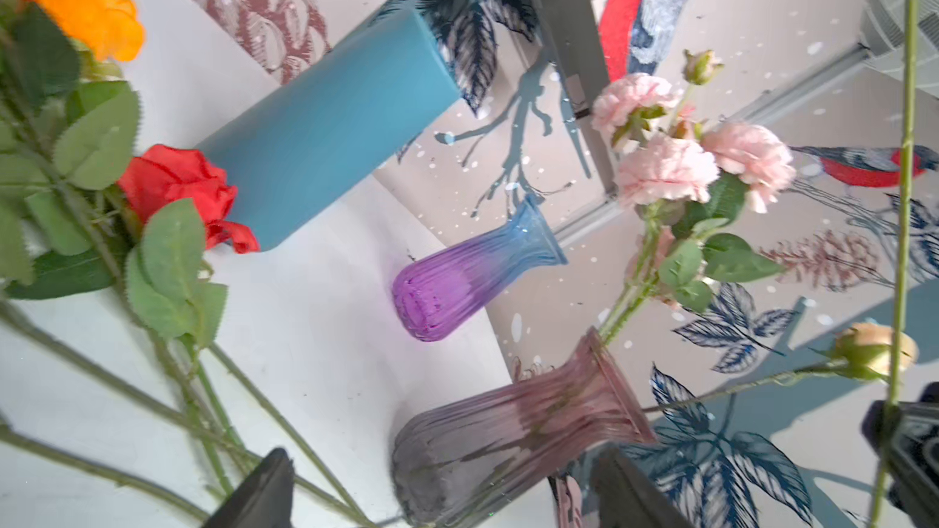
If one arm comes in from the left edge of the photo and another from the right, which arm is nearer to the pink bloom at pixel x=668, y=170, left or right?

Right.

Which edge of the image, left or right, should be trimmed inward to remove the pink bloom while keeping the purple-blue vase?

Right.

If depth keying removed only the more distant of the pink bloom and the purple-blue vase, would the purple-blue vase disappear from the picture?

Yes.

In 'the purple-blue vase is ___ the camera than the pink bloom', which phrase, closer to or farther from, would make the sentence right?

Farther from.

